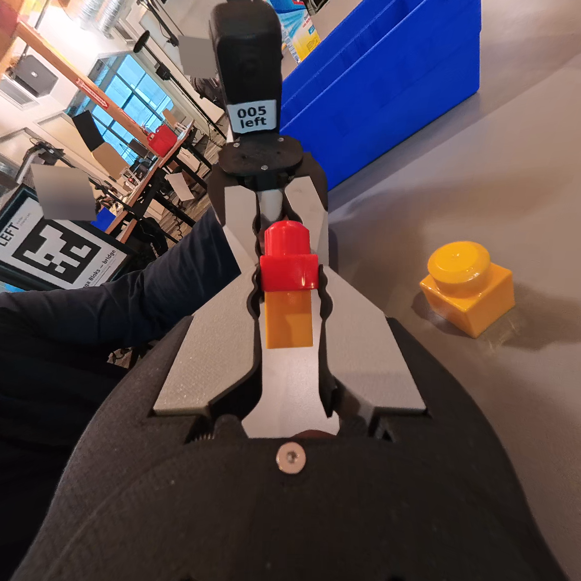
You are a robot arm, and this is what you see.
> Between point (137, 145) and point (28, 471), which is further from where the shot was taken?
point (137, 145)
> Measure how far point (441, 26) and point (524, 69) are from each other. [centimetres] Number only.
10
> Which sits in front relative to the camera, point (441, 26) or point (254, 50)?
point (254, 50)
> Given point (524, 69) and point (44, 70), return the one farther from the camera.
point (44, 70)
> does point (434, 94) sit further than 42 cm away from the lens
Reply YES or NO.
NO
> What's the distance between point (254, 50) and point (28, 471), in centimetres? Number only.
47
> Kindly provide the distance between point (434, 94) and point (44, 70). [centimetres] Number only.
636
